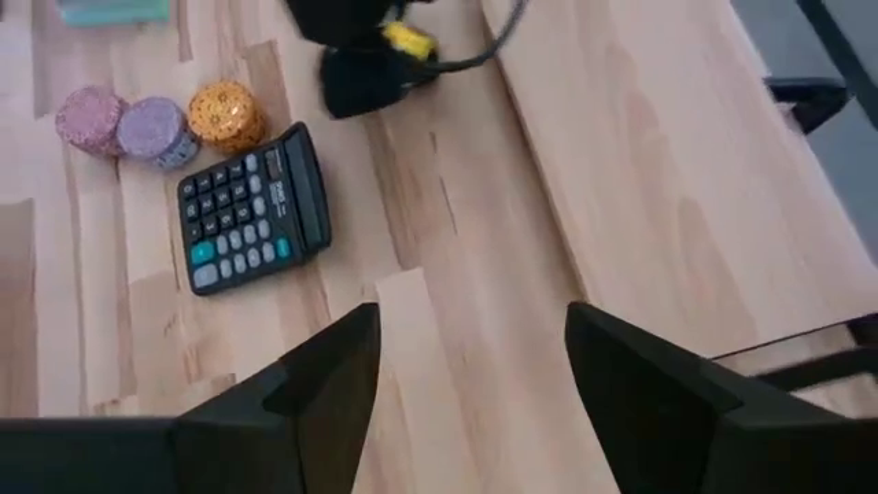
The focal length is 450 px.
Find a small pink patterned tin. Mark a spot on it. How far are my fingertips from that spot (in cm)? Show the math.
Where the fingertips would meet: at (478, 324), depth ≈ 10.9 cm
Small pink patterned tin: at (89, 114), depth ≈ 41.0 cm
Ahead = object depth - fingertip depth = 41.0 - 10.9 = 30.1 cm
Right of the fingertips ≈ -33.1 cm
Down from the fingertips ≈ -14.3 cm
Distance = sqrt(ahead^2 + right^2 + down^2) = sqrt(30.1^2 + (-33.1)^2 + (-14.3)^2) = 47.0 cm
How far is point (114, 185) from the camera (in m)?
0.433
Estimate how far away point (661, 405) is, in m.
0.070
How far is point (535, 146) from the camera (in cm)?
36.1
